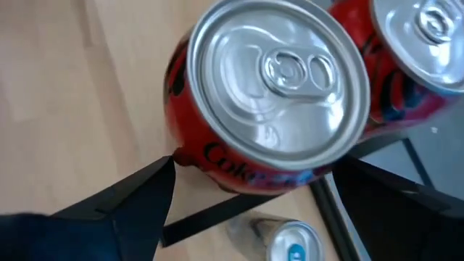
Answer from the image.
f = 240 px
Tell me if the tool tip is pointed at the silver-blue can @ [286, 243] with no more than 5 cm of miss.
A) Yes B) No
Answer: B) No
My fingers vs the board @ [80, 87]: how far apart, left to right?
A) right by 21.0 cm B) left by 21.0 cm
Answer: B) left by 21.0 cm
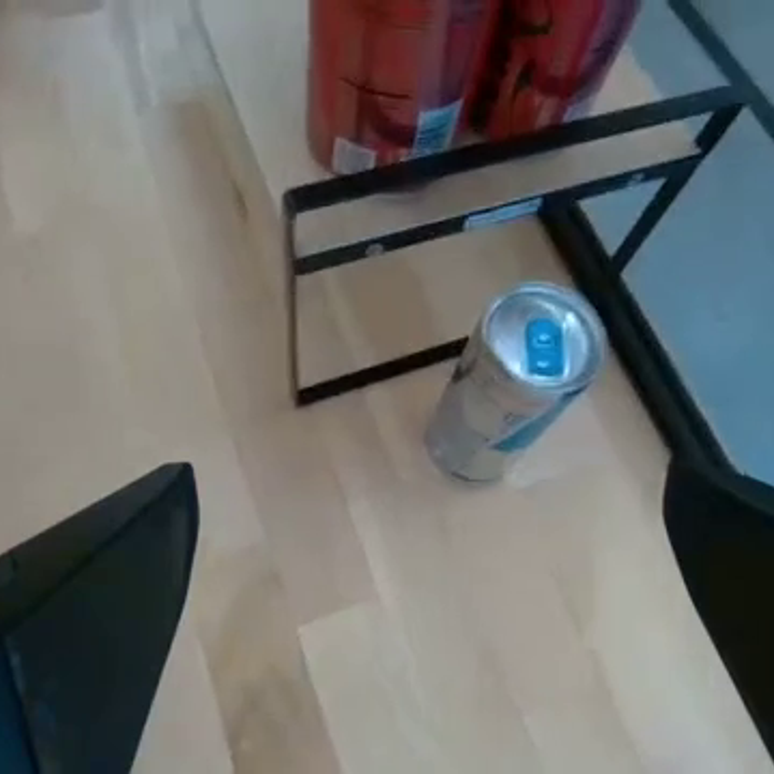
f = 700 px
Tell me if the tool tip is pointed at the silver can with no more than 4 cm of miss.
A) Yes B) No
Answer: B) No
